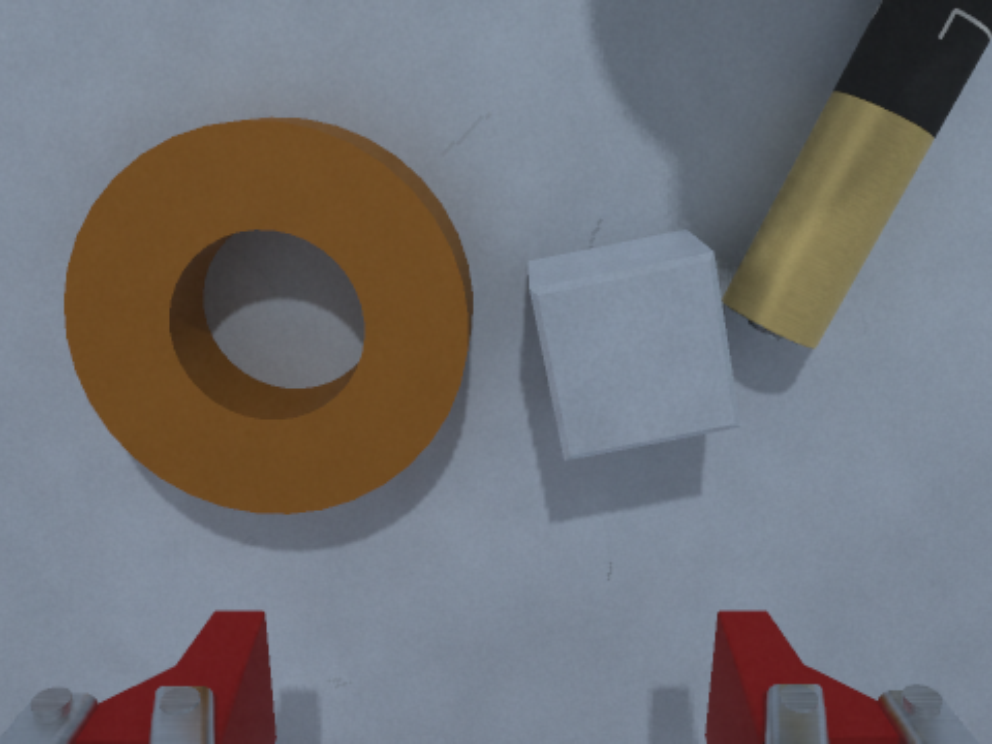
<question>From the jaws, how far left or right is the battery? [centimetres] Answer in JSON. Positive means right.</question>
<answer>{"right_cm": 5.9}</answer>
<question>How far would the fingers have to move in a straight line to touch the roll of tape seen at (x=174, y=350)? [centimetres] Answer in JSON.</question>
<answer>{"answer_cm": 7.4}</answer>
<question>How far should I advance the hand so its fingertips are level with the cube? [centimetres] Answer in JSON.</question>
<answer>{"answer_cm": 2.7}</answer>
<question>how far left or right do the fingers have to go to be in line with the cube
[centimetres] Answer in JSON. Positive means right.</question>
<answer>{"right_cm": 2.2}</answer>
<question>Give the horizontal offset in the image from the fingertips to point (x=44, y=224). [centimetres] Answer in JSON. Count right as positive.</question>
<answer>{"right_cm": -7.9}</answer>
